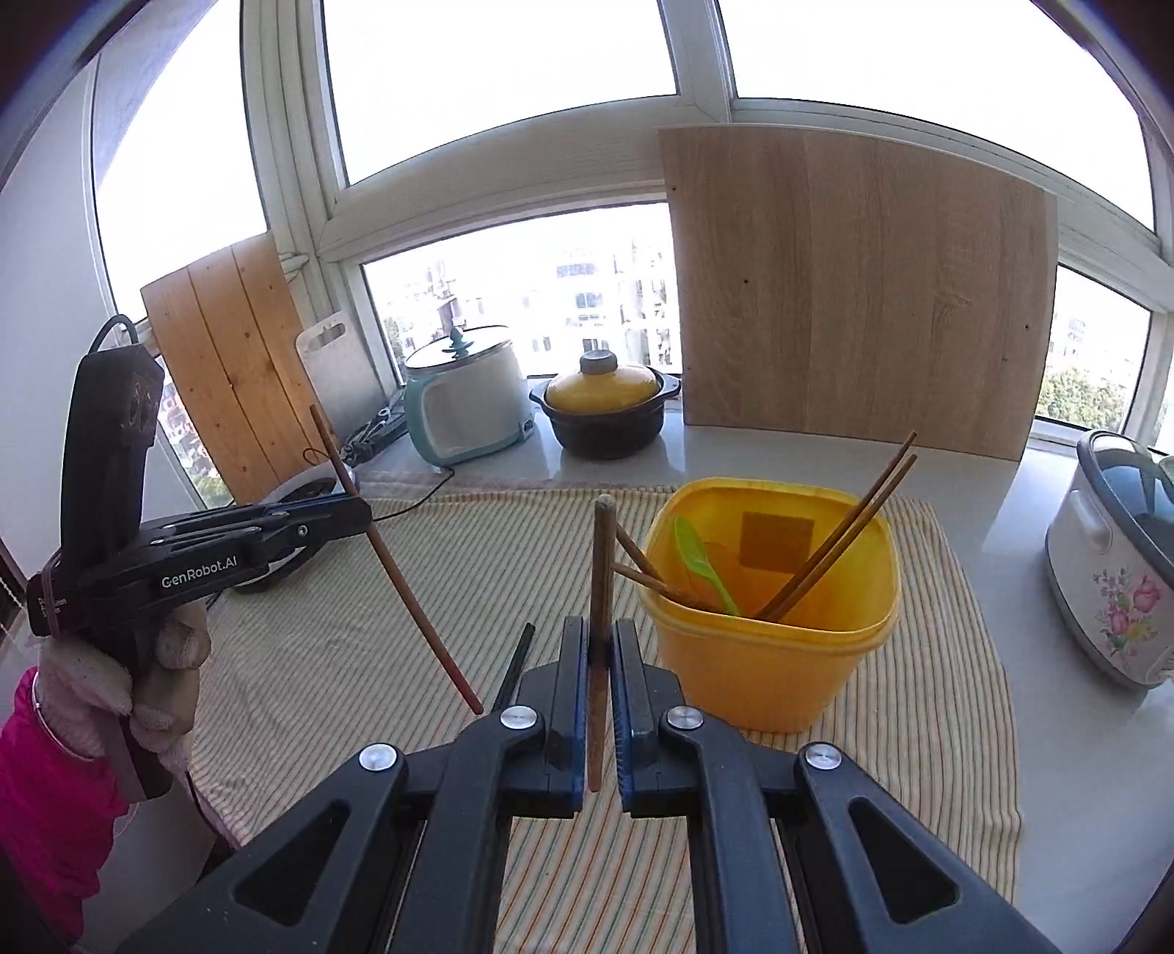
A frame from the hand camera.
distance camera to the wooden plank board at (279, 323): 23.2 inches
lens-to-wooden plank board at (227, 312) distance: 19.3 inches
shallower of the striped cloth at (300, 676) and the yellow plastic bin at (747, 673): the yellow plastic bin
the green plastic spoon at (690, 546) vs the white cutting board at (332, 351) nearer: the green plastic spoon
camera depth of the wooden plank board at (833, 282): 17.4 inches
